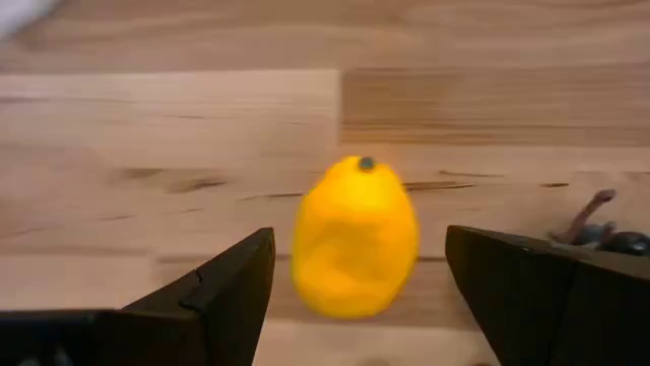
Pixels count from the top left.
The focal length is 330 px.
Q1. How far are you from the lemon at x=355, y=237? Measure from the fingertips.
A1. 0.016 metres

